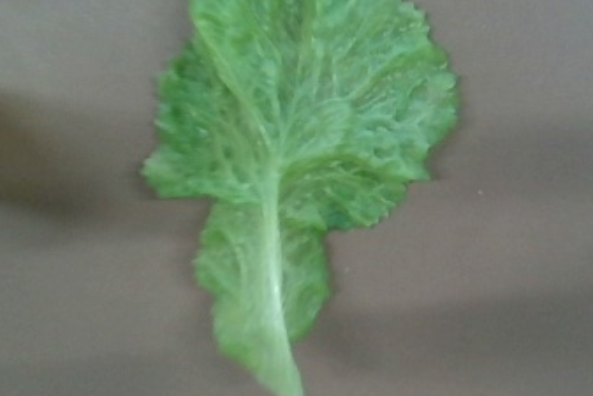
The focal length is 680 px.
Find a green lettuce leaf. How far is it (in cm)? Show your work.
Location: (307, 97)
Edge pixels: (159, 92), (381, 217)
Size in pixels = √((381 − 159)² + (217 − 92)²) = 255 px
Actual size ≈ 10.4 cm
Distance = focal length × actual size / size in pixels = 680 × 10.4 / 255 = 27.7 cm
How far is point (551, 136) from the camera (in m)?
0.281
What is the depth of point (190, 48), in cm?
27.2
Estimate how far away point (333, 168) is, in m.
0.274
